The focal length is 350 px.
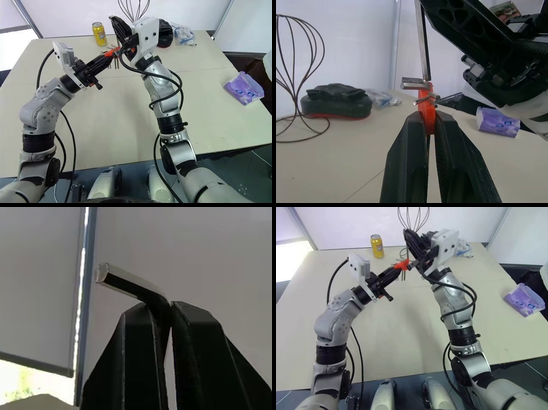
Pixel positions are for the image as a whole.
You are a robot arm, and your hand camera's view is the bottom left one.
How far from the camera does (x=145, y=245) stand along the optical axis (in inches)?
30.29

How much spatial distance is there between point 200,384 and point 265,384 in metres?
0.014

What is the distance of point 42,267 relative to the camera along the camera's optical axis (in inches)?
36.30

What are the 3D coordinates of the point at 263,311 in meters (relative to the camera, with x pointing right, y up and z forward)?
(0.233, -0.005, 0.658)

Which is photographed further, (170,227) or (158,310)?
(170,227)

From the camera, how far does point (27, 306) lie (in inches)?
37.56

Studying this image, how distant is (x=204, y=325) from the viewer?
3.15 inches

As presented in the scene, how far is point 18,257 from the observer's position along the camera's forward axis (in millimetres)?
958

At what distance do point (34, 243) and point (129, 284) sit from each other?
90.1 cm

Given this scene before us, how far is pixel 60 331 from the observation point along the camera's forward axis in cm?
90.8

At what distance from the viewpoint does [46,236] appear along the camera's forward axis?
91.0 cm

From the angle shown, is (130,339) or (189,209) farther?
(189,209)

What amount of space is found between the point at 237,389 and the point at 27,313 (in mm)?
945

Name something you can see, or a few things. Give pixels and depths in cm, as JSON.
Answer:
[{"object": "loose hex key", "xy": [126, 279], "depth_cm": 8.8}]

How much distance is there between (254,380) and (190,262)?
663mm

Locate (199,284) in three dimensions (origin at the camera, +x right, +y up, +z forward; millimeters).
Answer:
(127, 49, 713)

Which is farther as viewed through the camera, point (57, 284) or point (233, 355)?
point (57, 284)

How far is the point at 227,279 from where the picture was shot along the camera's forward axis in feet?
2.252
